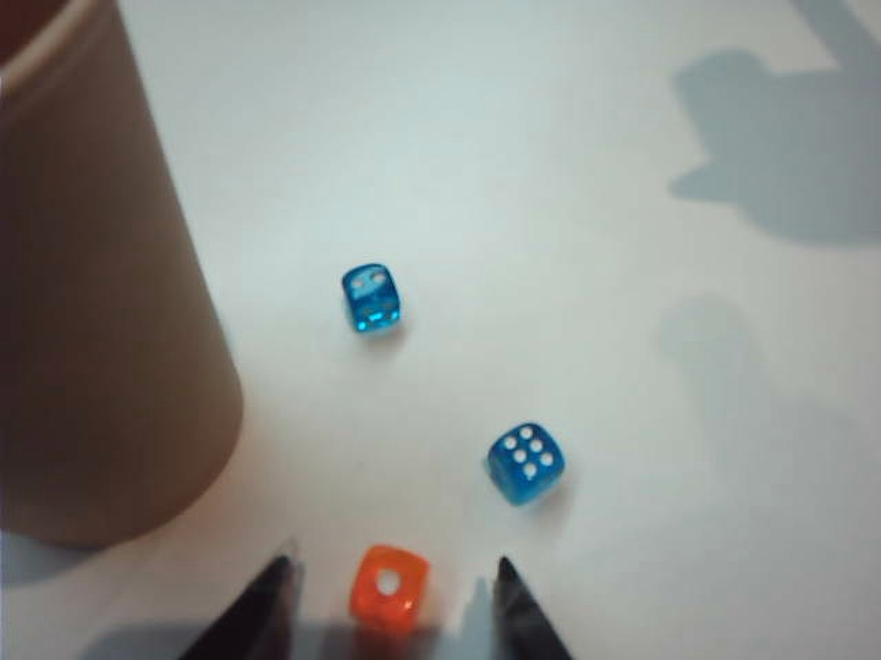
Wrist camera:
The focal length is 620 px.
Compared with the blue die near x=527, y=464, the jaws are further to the left in the image.
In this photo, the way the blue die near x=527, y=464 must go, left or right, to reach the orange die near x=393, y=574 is left.
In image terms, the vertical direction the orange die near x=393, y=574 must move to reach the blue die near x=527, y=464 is up.
